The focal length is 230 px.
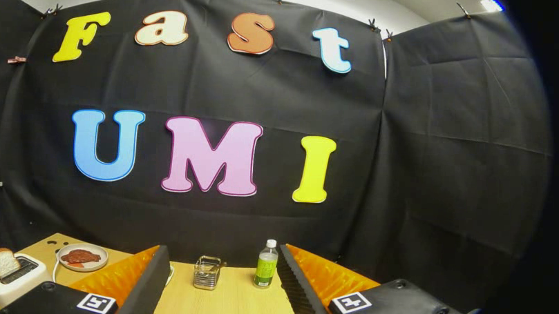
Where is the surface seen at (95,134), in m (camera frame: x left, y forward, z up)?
(0.688, 0.646, 0.104)

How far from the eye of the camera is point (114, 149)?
2.215 feet

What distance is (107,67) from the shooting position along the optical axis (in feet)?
2.086

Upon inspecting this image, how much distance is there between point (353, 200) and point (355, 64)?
2.260 ft

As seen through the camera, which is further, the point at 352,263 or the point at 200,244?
the point at 352,263

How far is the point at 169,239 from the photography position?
2.475 feet

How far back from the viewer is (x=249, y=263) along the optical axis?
846 mm

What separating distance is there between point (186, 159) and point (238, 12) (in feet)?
2.405

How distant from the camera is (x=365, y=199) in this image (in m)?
0.967

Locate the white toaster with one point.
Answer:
(12, 281)

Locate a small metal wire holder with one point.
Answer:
(207,272)

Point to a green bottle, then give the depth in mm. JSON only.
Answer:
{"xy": [266, 264], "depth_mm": 614}

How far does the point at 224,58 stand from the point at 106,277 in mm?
858

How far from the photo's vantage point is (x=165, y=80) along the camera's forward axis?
709 millimetres

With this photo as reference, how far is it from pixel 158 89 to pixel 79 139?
1.325 feet

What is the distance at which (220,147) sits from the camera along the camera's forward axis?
0.779 metres

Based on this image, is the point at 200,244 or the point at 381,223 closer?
the point at 200,244

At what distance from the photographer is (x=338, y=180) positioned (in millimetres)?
923

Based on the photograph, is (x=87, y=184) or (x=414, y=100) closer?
(x=87, y=184)

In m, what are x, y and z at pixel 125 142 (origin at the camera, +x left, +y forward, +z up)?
(0.554, 0.685, 0.063)
